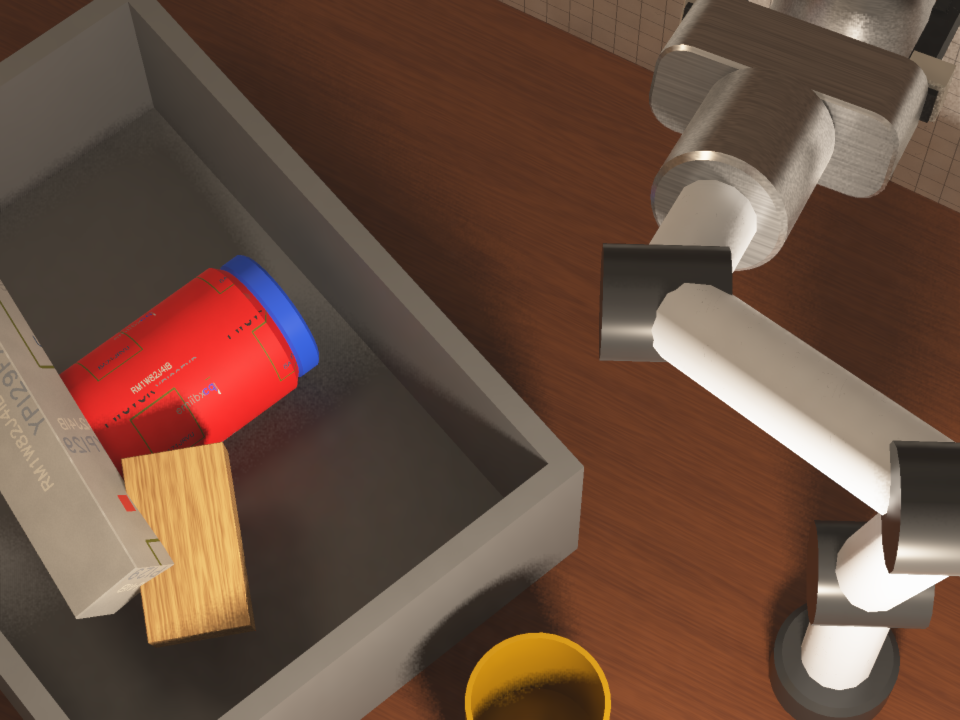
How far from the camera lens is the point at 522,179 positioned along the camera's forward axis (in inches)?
58.73

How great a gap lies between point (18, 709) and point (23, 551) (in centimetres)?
10.5

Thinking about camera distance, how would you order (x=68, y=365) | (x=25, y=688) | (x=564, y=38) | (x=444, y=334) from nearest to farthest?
(x=25, y=688), (x=444, y=334), (x=68, y=365), (x=564, y=38)

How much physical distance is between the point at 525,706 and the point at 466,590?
0.087 meters

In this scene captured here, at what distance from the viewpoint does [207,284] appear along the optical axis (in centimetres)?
137.1

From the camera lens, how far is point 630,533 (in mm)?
1393

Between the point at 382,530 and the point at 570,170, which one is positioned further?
the point at 570,170

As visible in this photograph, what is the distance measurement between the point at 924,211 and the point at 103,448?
20.40 inches

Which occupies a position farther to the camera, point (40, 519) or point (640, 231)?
point (640, 231)

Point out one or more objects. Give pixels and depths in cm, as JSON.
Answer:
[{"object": "block", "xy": [194, 543], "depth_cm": 129.5}]

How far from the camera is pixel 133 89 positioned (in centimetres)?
148.1

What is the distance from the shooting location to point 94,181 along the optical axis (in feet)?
4.888

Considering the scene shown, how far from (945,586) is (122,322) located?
0.501 m

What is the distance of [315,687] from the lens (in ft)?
4.096

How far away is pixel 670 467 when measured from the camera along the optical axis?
55.53 inches

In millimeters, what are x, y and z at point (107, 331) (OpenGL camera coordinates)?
(-220, 17, -1447)

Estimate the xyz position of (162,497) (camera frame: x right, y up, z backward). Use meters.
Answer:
(-0.168, -0.073, -1.299)

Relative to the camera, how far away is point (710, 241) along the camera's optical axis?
109.9 cm
